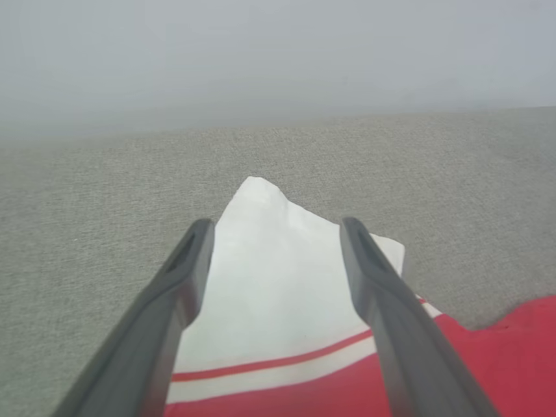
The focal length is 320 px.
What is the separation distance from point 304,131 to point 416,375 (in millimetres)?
271

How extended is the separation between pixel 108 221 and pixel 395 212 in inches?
7.99

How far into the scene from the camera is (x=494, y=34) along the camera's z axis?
1.519ft

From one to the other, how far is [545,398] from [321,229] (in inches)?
6.22

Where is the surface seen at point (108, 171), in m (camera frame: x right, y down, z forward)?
(-0.132, -0.029, 0.251)

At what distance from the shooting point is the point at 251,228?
0.697 ft

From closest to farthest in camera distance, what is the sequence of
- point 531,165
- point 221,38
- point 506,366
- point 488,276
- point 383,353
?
point 383,353
point 506,366
point 488,276
point 531,165
point 221,38

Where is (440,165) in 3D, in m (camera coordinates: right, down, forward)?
(0.147, -0.039, 0.283)

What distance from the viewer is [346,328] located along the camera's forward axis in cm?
17.7

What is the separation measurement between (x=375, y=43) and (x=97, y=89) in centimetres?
37.7

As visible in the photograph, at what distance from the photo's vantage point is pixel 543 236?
23.5cm

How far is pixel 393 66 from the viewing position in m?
0.472

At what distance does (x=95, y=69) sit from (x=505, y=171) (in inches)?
18.40

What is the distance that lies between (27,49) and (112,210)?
28.2 cm

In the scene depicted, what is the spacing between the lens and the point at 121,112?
439 mm

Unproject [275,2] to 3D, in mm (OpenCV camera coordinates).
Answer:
(-3, -244, 371)

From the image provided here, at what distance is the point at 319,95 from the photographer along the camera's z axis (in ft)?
1.585

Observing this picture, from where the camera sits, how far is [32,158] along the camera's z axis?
260 millimetres

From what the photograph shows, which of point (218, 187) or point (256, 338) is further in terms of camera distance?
point (218, 187)

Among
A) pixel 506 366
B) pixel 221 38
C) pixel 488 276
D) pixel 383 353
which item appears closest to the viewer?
pixel 383 353

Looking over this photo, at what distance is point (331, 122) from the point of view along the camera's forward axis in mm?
323

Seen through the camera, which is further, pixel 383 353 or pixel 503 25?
pixel 503 25

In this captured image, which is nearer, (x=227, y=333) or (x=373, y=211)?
(x=227, y=333)
